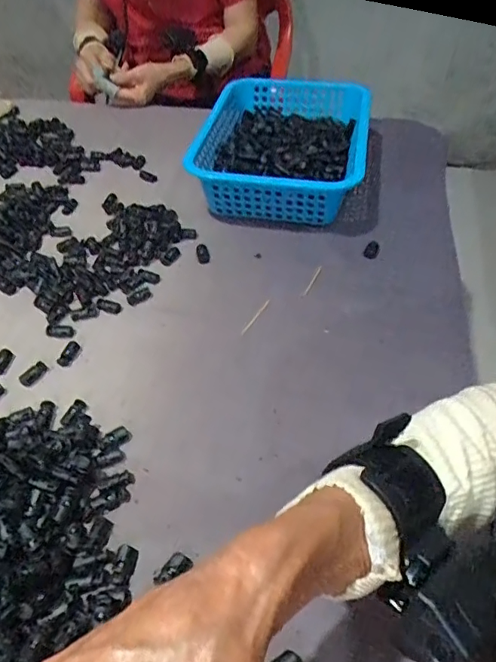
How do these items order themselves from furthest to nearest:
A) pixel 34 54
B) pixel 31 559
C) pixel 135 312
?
pixel 34 54 → pixel 135 312 → pixel 31 559

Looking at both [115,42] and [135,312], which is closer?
[135,312]

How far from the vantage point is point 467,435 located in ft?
0.908

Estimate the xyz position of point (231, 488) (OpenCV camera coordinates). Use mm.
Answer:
(-14, 130, 424)

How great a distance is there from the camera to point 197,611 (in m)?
0.169

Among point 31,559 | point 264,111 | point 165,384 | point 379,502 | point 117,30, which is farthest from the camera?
point 117,30

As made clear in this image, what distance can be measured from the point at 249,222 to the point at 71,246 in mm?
228

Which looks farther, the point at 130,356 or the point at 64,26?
the point at 64,26

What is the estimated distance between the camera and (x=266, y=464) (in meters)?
0.441

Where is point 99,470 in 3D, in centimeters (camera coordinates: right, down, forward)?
(-12.5, 11.6, 42.9)

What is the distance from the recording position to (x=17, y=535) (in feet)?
1.209

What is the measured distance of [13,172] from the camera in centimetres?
77.4

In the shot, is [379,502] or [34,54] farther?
[34,54]

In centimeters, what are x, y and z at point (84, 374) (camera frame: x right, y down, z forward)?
(-16.1, 4.3, 50.5)

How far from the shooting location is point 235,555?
19.0 cm

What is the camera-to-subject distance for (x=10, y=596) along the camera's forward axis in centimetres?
33.7

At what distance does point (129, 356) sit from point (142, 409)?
0.073 metres

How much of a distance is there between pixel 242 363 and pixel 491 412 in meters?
0.268

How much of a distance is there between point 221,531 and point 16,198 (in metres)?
0.560

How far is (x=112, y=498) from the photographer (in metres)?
0.412

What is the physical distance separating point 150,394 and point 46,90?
5.259 ft

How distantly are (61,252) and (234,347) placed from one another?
261mm

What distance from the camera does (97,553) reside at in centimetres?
38.4
